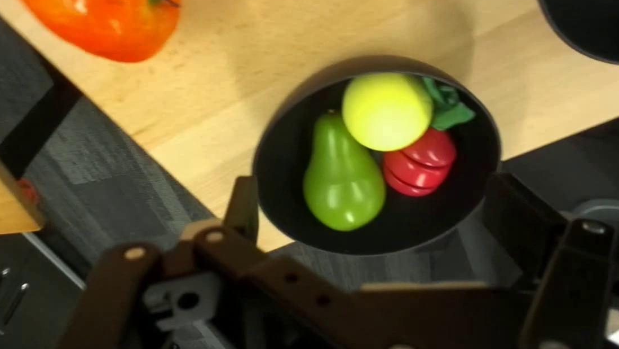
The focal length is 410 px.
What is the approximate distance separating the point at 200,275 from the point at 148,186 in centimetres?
153.8

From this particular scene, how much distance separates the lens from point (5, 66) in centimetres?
121.5

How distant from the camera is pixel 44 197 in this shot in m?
1.578

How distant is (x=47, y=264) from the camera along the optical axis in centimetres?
163.3

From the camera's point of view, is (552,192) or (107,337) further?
(552,192)

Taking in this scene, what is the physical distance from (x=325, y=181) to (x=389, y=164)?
1.98 inches

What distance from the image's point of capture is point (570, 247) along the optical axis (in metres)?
0.102

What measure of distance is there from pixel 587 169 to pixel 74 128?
1562mm

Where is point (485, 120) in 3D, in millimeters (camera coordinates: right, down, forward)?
(110, -34, 258)

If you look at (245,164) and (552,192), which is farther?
(552,192)

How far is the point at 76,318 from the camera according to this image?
0.083 meters

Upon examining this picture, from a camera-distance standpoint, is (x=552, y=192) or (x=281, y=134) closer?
(x=281, y=134)

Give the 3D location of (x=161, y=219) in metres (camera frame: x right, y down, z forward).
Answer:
(-0.593, 0.180, 1.661)

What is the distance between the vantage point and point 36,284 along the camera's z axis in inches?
62.20

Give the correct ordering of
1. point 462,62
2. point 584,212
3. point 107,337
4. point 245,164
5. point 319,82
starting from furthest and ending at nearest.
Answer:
point 584,212 → point 245,164 → point 462,62 → point 319,82 → point 107,337

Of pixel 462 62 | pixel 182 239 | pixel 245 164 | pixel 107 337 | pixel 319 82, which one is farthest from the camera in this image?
pixel 245 164

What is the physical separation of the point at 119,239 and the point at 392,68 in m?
1.755

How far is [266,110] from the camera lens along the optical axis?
0.329 meters

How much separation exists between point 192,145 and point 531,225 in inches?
11.10

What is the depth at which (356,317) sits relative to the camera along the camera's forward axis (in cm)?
7.4

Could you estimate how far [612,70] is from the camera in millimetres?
302

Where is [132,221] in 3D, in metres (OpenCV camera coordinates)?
(-0.710, 0.189, 1.665)

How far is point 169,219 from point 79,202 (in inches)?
13.18
